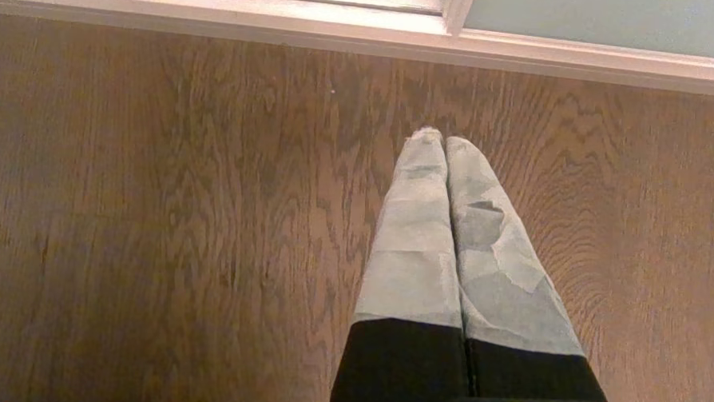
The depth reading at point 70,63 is 60 centimetres.
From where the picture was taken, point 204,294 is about 59 centimetres away.
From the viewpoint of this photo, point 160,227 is 59 centimetres away.
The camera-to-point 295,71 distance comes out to 58 centimetres.
